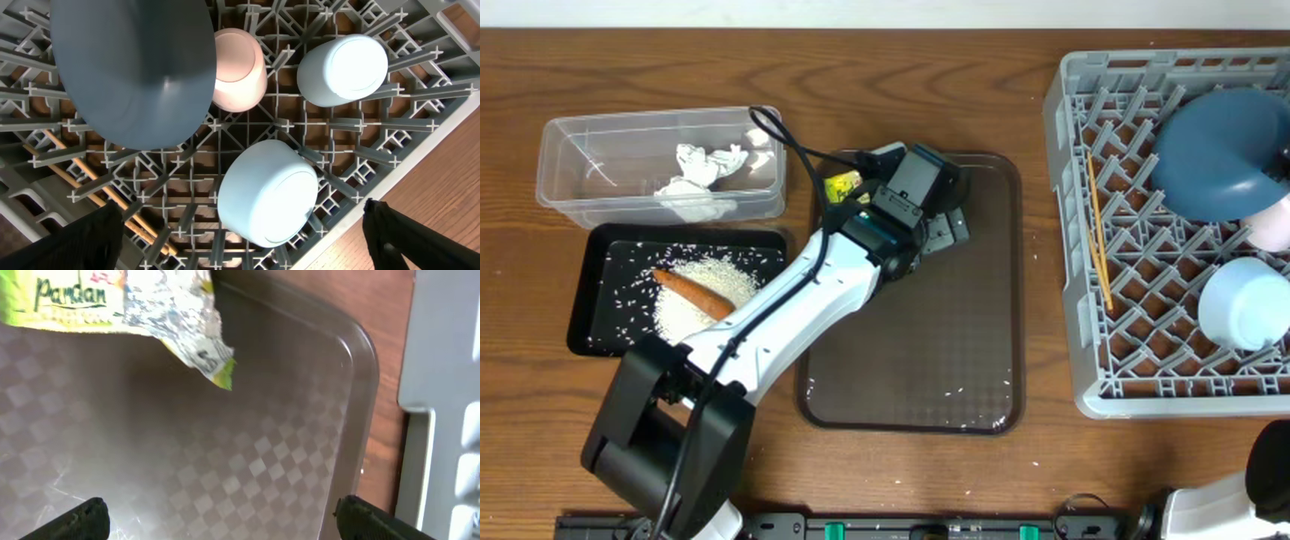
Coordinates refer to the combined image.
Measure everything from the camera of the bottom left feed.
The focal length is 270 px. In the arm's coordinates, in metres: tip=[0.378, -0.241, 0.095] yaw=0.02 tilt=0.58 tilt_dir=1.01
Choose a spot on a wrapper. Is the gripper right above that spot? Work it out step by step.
Wrapper: pixel (121, 302)
Going straight down, the gripper lands at: (172, 466)
Error right in the image ≈ -0.036 m
Error up in the image ≈ 0.110 m
Image right, in the arm's axes = (cos(yaw), sin(yaw)) = (cos(0.02), sin(0.02)) = (1.000, 0.020)
Image up, in the arm's axes = (-sin(yaw), cos(yaw)) = (-0.020, 1.000)
Move = error right × image right + error up × image up = -0.036 × (1.000, 0.020) + 0.110 × (-0.020, 1.000) = (-0.038, 0.109) m
Target = tip + move = (0.378, -0.241) + (-0.038, 0.109) = (0.340, -0.132) m
Length of the move = √((-0.038)² + 0.109²) = 0.115 m
Lined up (within 0.02 m)? 0.115 ≥ 0.02, so no
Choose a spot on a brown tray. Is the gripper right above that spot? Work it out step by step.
Brown tray: pixel (285, 433)
Going straight down, the gripper lands at: (172, 466)
Error right in the image ≈ 0.092 m
Error up in the image ≈ 0.023 m
Image right, in the arm's axes = (cos(yaw), sin(yaw)) = (cos(0.02), sin(0.02)) = (1.000, 0.020)
Image up, in the arm's axes = (-sin(yaw), cos(yaw)) = (-0.020, 1.000)
Move = error right × image right + error up × image up = 0.092 × (1.000, 0.020) + 0.023 × (-0.020, 1.000) = (0.092, 0.025) m
Target = tip + move = (0.378, -0.241) + (0.092, 0.025) = (0.470, -0.216) m
Length of the move = √(0.092² + 0.025²) = 0.095 m
Lined up (within 0.02 m)? 0.095 ≥ 0.02, so no
